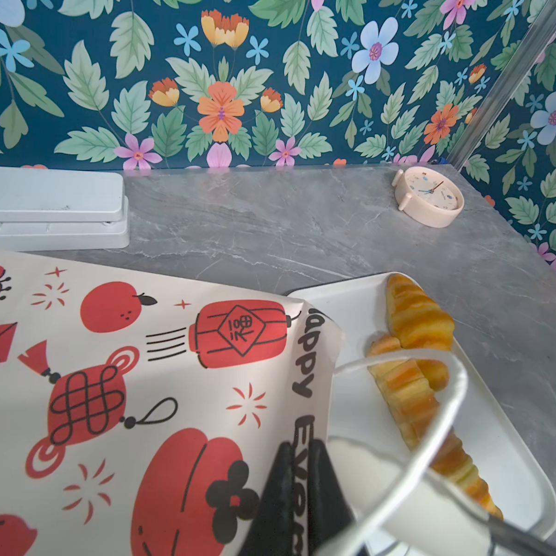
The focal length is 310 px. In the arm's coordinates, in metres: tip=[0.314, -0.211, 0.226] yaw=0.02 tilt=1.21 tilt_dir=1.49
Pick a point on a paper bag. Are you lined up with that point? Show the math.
Paper bag: pixel (93, 361)
Going straight down, the gripper lands at: (232, 536)
Offset right in the image ≈ -0.098 m
Offset up in the image ≈ 0.061 m
Image right, in the arm's axes = (cos(yaw), sin(yaw)) = (cos(0.02), sin(0.02)) = (1.000, 0.020)
Image up, in the arm's axes = (-sin(yaw), cos(yaw)) = (-0.020, 1.000)
Move = offset right * image right + offset up * image up = -0.098 * (1.000, 0.020) + 0.061 * (-0.020, 1.000) = (-0.099, 0.059) m
Goal = tip + move = (0.314, -0.211) + (-0.099, 0.059) = (0.215, -0.152) m
Length of the move = sqrt((-0.099)^2 + 0.059^2) = 0.115 m
Lined up (within 0.02 m)? 0.115 >= 0.02, so no
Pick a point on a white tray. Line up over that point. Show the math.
White tray: pixel (517, 463)
Going straight down, the gripper lands at: (232, 536)
Offset right in the image ≈ 0.302 m
Offset up in the image ≈ 0.063 m
Image right, in the arm's axes = (cos(yaw), sin(yaw)) = (cos(0.02), sin(0.02)) = (1.000, 0.020)
Image up, in the arm's axes = (-sin(yaw), cos(yaw)) = (-0.020, 1.000)
Move = offset right * image right + offset up * image up = 0.302 * (1.000, 0.020) + 0.063 * (-0.020, 1.000) = (0.301, 0.069) m
Goal = tip + move = (0.314, -0.211) + (0.301, 0.069) = (0.615, -0.142) m
Length of the move = sqrt(0.301^2 + 0.069^2) = 0.309 m
Lined up before moving (within 0.02 m)? 0.309 >= 0.02, so no
